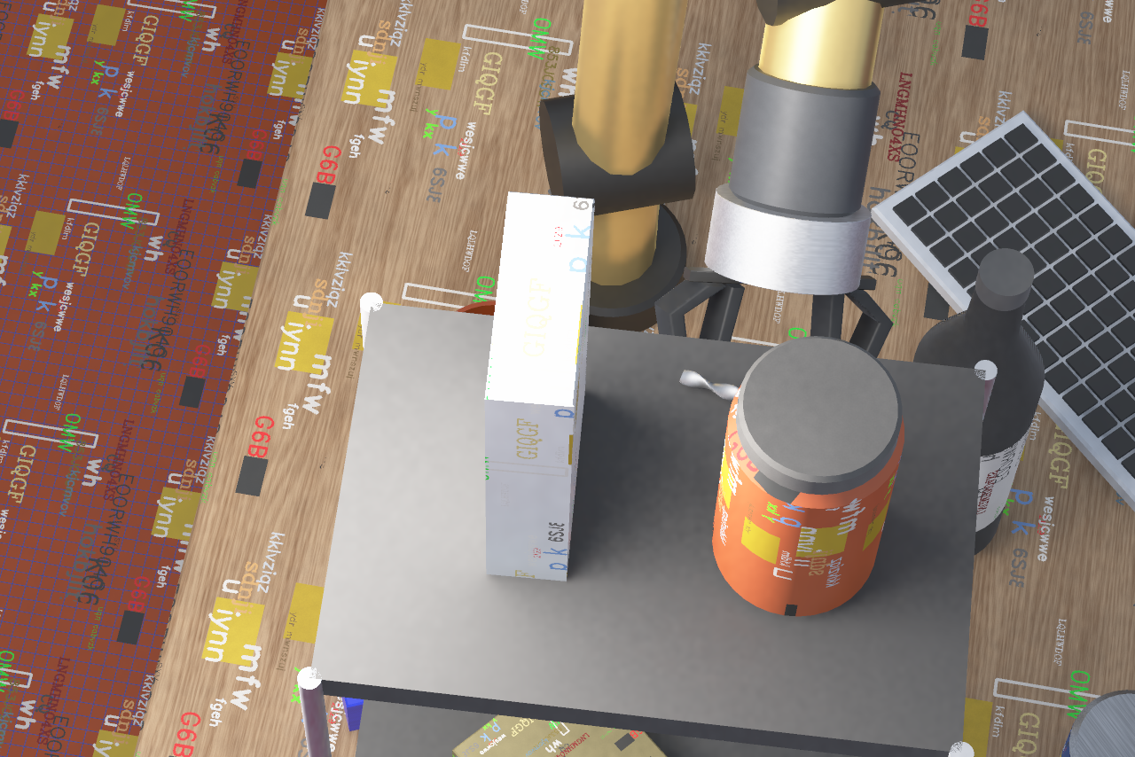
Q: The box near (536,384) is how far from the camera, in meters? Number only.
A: 1.27
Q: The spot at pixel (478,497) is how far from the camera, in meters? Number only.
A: 1.43
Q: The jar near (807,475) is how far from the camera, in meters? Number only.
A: 1.29
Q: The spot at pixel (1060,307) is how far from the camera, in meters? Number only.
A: 2.08
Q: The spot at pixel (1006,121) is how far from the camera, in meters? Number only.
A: 2.15
